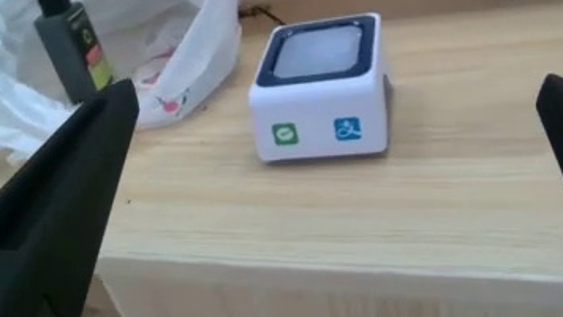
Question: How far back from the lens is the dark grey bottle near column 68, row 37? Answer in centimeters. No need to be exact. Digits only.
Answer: 54

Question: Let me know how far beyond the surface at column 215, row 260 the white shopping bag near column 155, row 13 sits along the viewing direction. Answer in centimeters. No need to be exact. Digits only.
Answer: 37

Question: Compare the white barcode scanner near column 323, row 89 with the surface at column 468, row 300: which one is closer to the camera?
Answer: surface at column 468, row 300

